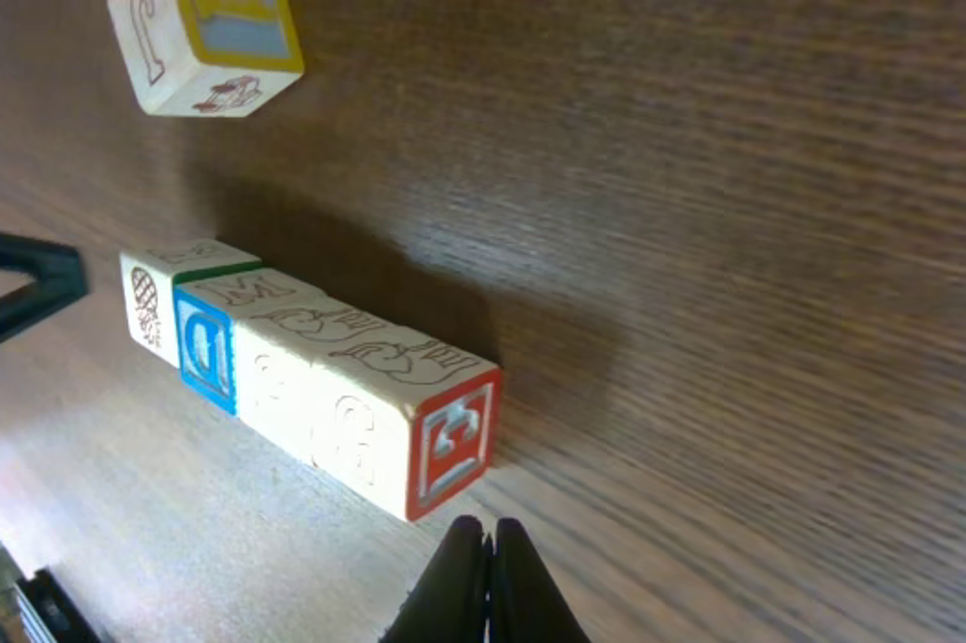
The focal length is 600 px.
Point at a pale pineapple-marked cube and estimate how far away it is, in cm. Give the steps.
Location: (219, 301)
Opposite edges: (184, 380), (267, 268)
Size in pixels = √((267 − 184)² + (380 − 268)²) = 139 px
True size ≈ 3.9 cm
Depth = focal length × true size ÷ size in pixels = 600 × 3.9 ÷ 139 = 16.8 cm
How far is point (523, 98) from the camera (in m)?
0.117
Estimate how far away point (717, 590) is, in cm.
11.7
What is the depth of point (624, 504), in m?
0.126
